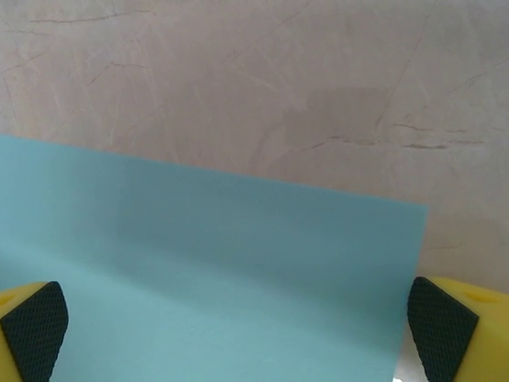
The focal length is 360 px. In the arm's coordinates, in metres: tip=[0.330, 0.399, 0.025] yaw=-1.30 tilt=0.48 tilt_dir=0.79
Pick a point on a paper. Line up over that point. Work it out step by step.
Paper: at (200, 275)
Going straight down, the gripper lands at: (245, 281)
Offset right in the picture ≈ -0.014 m
Offset up in the picture ≈ 0.001 m
Picture right, in the arm's axes = (cos(yaw), sin(yaw)) = (cos(-1.30), sin(-1.30)) = (0.267, -0.964)
Picture up, in the arm's axes = (-sin(yaw), cos(yaw)) = (0.964, 0.267)
Move = offset right × picture right + offset up × picture up = -0.014 × (0.267, -0.964) + 0.001 × (0.964, 0.267) = (-0.003, 0.014) m
Target = tip + move = (0.330, 0.399) + (-0.003, 0.014) = (0.327, 0.413) m
Length of the move = √((-0.003)² + 0.014²) = 0.014 m
Lined up before the move (within 0.02 m)? 0.014 < 0.02, so yes
